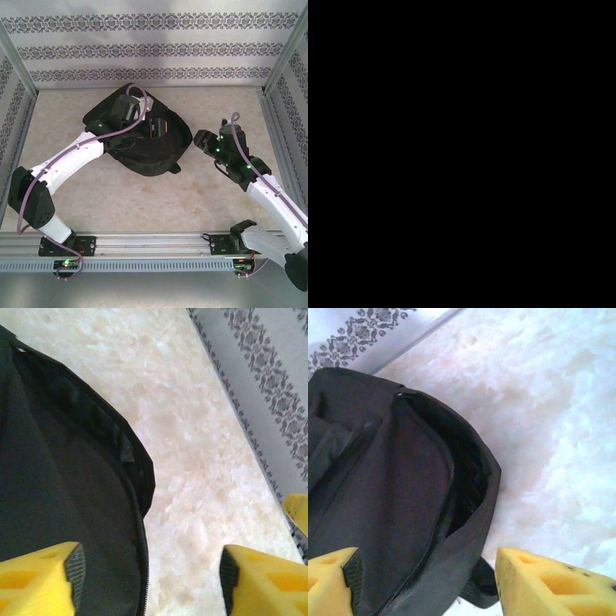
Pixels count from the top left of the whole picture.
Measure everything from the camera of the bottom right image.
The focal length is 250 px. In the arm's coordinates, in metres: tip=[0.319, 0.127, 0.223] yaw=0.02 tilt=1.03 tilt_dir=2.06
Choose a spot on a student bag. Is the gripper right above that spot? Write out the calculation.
Student bag: at (370, 481)
Spot straight below the gripper: (556, 568)
Gap right in the image: about -0.164 m
Gap up in the image: about 0.100 m
Image right, in the arm's axes = (cos(yaw), sin(yaw)) = (cos(0.02), sin(0.02)) = (1.000, 0.020)
Image up, in the arm's axes = (-sin(yaw), cos(yaw)) = (-0.020, 1.000)
Move = gap right * image right + gap up * image up = -0.164 * (1.000, 0.020) + 0.100 * (-0.020, 1.000) = (-0.166, 0.097) m
Target = tip + move = (0.319, 0.127) + (-0.166, 0.097) = (0.153, 0.224) m
Distance to move = sqrt((-0.166)^2 + 0.097^2) = 0.192 m
Lined up (within 0.02 m)? 0.192 >= 0.02, so no
